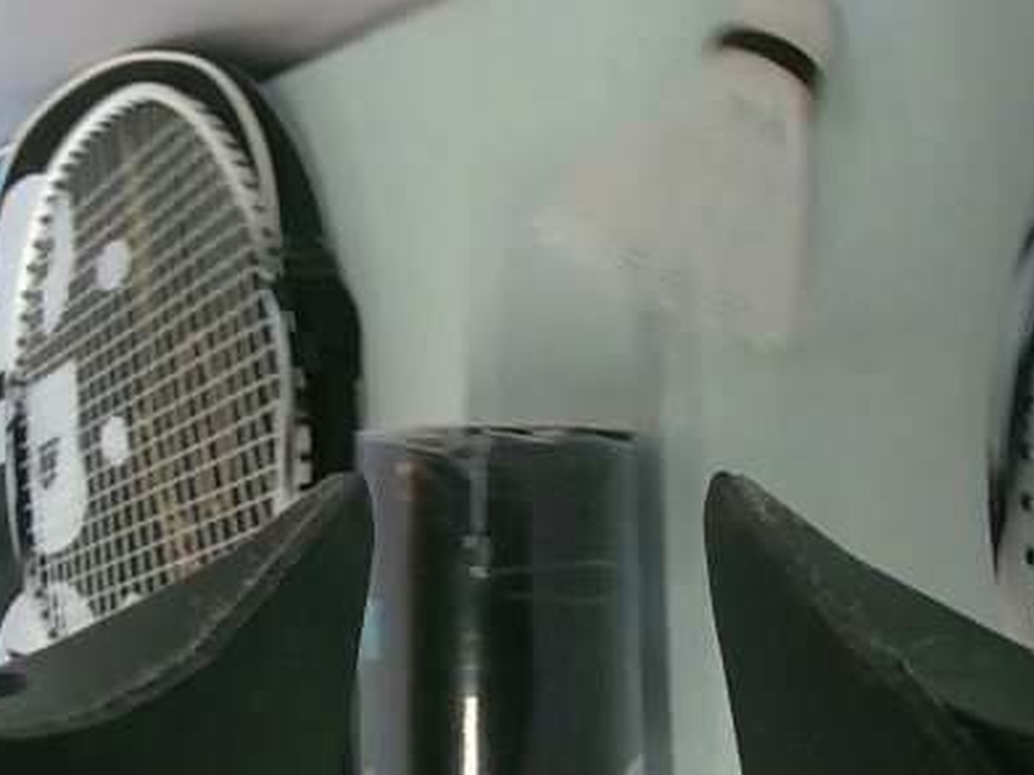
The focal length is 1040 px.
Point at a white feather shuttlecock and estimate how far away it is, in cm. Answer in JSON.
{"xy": [695, 204], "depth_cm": 25.8}
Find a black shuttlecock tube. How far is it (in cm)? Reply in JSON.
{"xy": [499, 749], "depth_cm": 21.9}
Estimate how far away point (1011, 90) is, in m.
0.207
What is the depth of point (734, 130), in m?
0.252
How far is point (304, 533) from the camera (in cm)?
11.5
